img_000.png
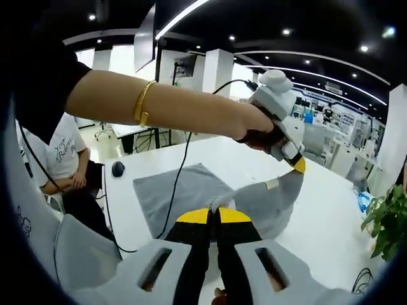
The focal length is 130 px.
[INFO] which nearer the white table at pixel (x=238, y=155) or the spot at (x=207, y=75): The white table at pixel (x=238, y=155)
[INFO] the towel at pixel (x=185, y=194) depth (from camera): 46.4 centimeters
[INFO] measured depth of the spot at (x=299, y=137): 222.1 centimeters
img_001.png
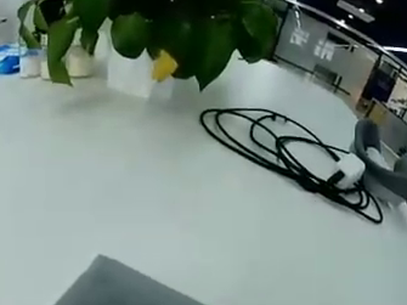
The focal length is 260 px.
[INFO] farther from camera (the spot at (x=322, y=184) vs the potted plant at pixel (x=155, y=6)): The spot at (x=322, y=184)
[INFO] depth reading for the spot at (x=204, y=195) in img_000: 46.9 centimeters
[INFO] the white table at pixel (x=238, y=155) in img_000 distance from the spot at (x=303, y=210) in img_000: 48.1 centimeters
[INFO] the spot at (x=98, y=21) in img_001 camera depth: 26.7 centimeters
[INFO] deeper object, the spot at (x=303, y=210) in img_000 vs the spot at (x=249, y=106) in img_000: The spot at (x=303, y=210) in img_000
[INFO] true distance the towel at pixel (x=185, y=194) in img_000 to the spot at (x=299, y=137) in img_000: 255.4 centimeters
